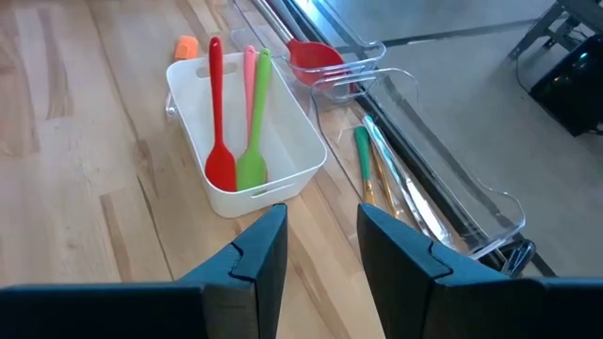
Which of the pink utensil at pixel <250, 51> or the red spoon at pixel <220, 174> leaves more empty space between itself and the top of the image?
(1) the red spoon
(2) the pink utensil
(1) the red spoon

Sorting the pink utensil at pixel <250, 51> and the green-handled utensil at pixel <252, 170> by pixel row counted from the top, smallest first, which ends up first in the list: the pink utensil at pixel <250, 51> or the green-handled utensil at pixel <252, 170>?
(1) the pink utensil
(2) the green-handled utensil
(1) the pink utensil

